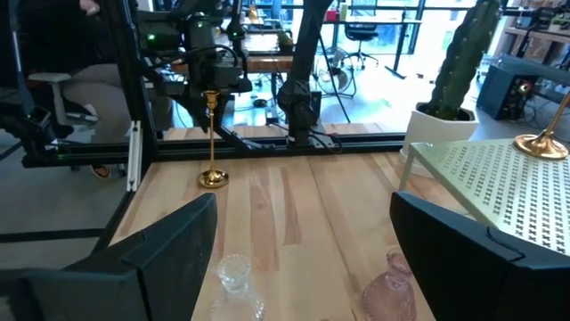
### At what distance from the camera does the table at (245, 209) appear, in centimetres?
55.2 cm.

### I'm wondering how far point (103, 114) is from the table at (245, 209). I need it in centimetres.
177.0 cm.

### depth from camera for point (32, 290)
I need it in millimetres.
35 mm.

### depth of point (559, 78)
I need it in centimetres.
277.3 cm.

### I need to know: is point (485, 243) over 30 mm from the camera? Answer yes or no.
Yes.

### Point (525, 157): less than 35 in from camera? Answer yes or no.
Yes.

